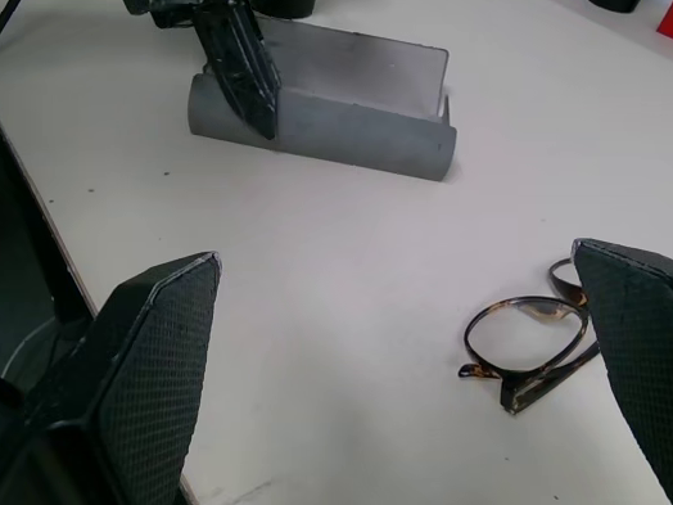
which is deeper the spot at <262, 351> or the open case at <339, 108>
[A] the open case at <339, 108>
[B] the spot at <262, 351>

[A] the open case at <339, 108>

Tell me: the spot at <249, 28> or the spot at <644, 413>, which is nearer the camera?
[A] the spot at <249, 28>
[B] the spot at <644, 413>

[B] the spot at <644, 413>

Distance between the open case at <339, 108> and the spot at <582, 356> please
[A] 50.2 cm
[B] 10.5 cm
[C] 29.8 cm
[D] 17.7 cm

[D] 17.7 cm

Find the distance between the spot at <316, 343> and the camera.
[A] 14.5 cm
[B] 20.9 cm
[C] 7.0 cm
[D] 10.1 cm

[B] 20.9 cm

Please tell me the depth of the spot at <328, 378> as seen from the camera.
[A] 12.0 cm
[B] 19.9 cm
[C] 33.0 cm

[B] 19.9 cm

